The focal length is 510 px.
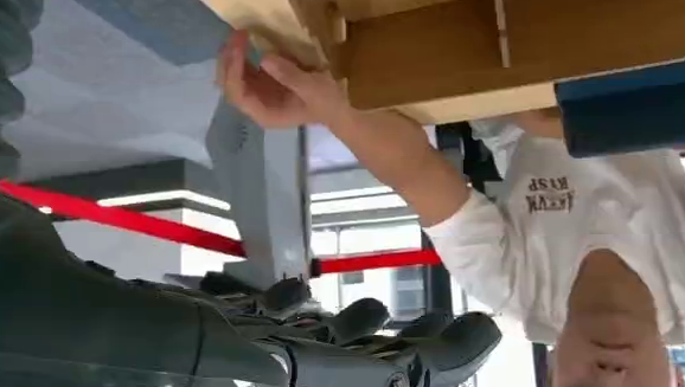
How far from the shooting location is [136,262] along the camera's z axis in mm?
3086

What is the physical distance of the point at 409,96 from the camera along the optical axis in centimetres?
30.1

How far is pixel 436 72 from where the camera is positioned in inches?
11.77

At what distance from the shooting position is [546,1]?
0.940 feet

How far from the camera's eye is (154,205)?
3.97m

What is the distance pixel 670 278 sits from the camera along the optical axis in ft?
2.36

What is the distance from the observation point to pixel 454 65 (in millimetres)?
297

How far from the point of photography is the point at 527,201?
85.4 centimetres

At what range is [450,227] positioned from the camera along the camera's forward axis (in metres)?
0.83
